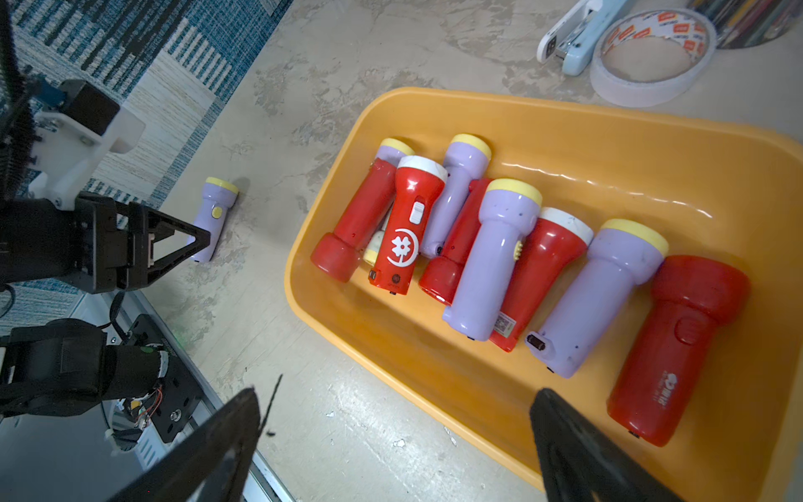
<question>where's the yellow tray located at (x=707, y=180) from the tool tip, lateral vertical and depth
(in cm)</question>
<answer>Right: 23.5 cm, up: 3.6 cm, forward: 15.3 cm.</answer>
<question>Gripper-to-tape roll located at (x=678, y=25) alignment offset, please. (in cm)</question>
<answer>Right: 27.2 cm, up: 14.7 cm.</answer>
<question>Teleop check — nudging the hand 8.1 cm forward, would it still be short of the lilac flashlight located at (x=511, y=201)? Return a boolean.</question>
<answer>True</answer>
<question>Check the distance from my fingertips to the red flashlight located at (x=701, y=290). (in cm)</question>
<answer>22.6 cm.</answer>
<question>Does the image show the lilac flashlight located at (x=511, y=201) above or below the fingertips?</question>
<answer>Above.</answer>
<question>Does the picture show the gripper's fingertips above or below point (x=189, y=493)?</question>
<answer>Above.</answer>
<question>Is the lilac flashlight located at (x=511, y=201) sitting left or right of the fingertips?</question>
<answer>Right.</answer>
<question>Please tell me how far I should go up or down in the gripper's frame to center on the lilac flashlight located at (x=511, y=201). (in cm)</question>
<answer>Up: 1.8 cm.</answer>
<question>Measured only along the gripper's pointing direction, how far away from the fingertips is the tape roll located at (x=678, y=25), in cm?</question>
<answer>27.5 cm.</answer>
